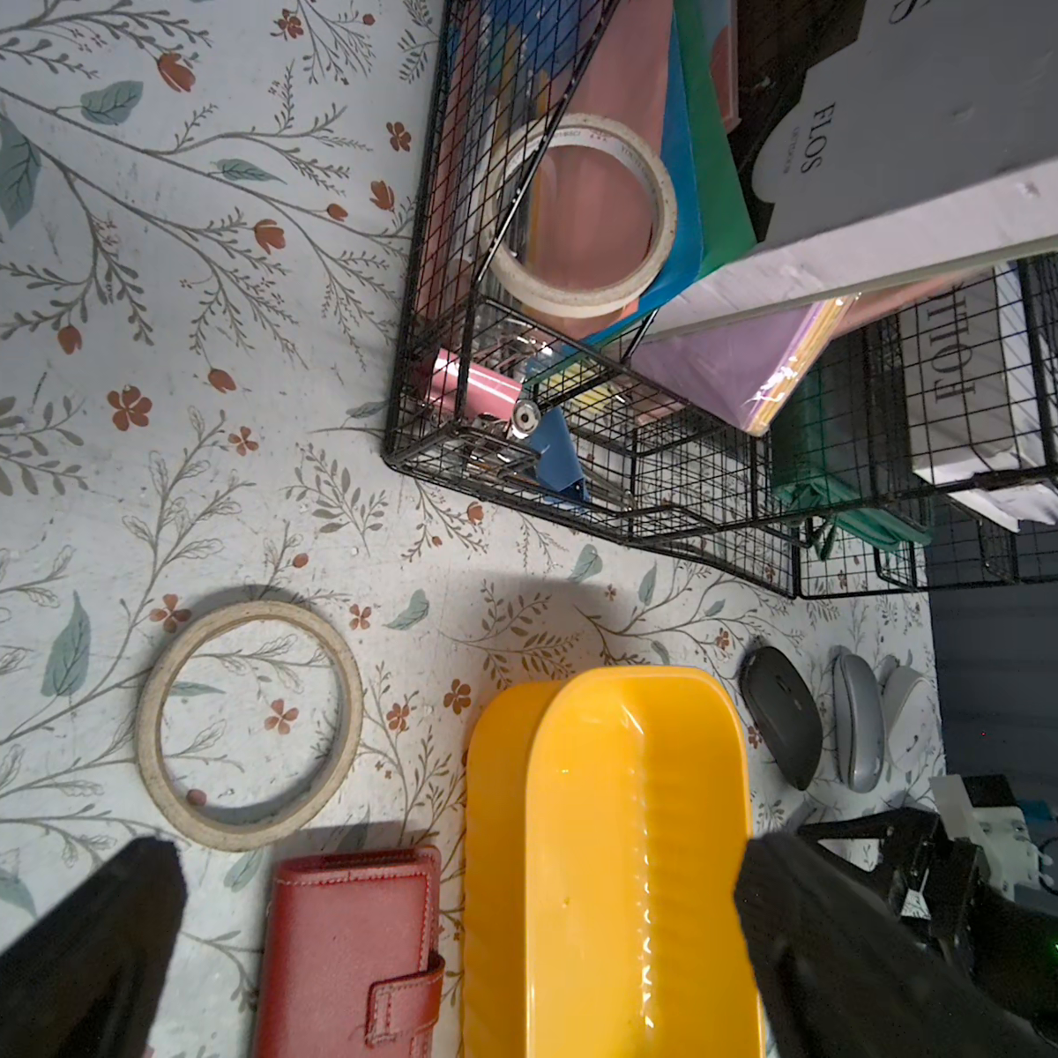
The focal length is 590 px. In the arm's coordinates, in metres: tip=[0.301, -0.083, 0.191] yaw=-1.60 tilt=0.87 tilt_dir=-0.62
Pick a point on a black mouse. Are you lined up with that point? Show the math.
Black mouse: pixel (773, 689)
Going straight down, the gripper lands at: (209, 747)
Gap right in the picture ≈ 0.395 m
Gap up in the picture ≈ 0.014 m
Picture right, in the arm's axes = (cos(yaw), sin(yaw)) = (cos(-1.60), sin(-1.60)) = (-0.029, -1.000)
Picture up, in the arm's axes = (-sin(yaw), cos(yaw)) = (1.000, -0.029)
Move = gap right * picture right + gap up * picture up = 0.395 * (-0.029, -1.000) + 0.014 * (1.000, -0.029) = (0.003, -0.395) m
New position = tip + move = (0.301, -0.083) + (0.003, -0.395) = (0.304, -0.478) m
Distance to move = sqrt(0.003^2 + (-0.395)^2) = 0.395 m
Lined up (within 0.02 m)? 0.395 >= 0.02, so no
